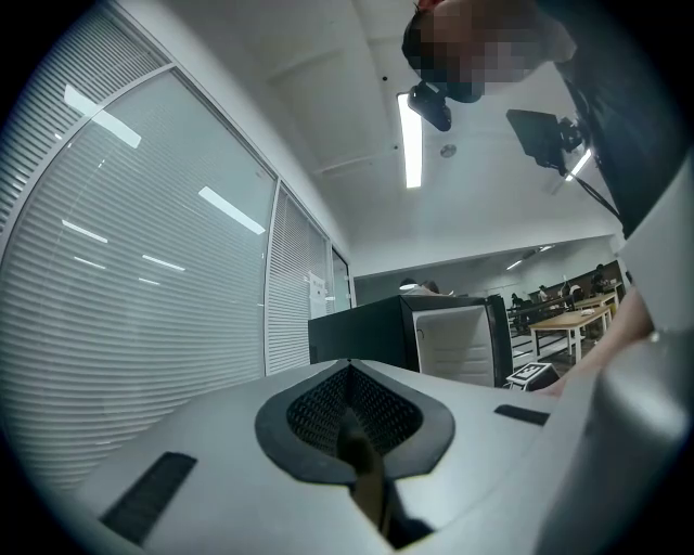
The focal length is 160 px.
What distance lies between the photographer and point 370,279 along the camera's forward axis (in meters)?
3.420

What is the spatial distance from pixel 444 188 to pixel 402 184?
81.0 centimetres

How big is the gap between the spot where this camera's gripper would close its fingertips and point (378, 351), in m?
0.119

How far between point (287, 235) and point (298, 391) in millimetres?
1338

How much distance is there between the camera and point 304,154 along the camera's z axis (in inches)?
69.35

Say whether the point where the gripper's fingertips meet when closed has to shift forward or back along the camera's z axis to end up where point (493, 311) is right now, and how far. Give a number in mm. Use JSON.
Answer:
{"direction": "forward", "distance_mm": 272}

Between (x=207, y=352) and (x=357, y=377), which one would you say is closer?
(x=357, y=377)

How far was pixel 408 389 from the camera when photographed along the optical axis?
0.068 m

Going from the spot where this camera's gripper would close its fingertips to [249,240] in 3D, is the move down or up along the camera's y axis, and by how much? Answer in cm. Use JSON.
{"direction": "up", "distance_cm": 29.3}

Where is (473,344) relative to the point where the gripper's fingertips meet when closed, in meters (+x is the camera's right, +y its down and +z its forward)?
(0.371, 0.135, 0.293)

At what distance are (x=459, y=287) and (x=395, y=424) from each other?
13.054 ft

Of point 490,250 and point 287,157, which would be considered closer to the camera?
point 287,157

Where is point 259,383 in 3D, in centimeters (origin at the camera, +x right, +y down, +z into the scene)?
(-4.6, 5.4, 7.4)

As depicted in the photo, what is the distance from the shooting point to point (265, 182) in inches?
40.67

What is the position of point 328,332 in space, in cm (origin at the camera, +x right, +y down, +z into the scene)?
(-4.1, 11.3, 35.4)

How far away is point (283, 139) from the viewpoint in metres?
1.322

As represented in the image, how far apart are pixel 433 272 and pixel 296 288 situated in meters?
3.144

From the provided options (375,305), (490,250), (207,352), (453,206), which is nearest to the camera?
(375,305)

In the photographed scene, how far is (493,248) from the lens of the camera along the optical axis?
7.954 feet

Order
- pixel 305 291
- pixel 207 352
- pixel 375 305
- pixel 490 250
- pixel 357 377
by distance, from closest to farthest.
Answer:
pixel 357 377
pixel 375 305
pixel 207 352
pixel 305 291
pixel 490 250

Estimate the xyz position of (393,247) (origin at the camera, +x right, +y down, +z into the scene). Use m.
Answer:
(0.877, -0.635, 2.995)

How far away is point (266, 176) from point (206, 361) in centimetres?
125.3

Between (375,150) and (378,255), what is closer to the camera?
(375,150)

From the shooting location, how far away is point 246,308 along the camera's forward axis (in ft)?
2.520

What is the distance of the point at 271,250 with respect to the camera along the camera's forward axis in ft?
3.403

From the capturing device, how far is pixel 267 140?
3.520ft

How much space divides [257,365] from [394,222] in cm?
313.4
